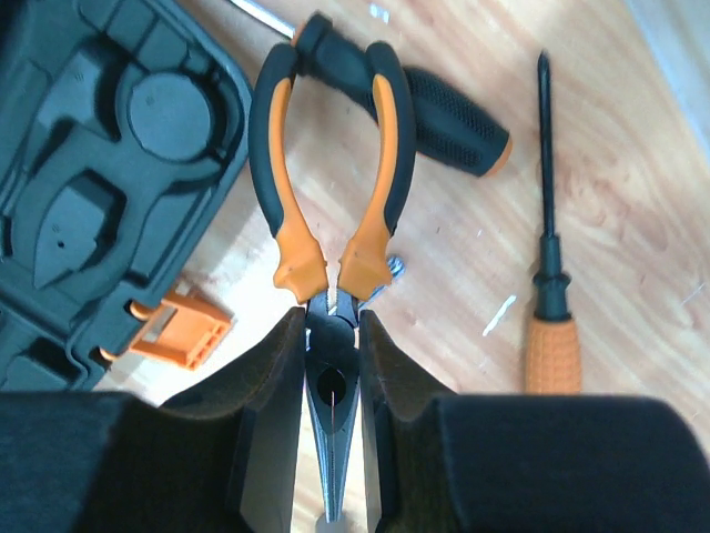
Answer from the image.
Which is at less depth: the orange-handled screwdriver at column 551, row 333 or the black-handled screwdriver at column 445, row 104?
The black-handled screwdriver.

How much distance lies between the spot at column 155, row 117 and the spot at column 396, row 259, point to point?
12.4 centimeters.

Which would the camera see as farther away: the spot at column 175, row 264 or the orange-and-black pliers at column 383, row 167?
The spot at column 175, row 264.

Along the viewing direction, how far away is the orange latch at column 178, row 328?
22.2 centimeters.

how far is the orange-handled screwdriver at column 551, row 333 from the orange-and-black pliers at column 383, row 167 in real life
12.8 centimeters.

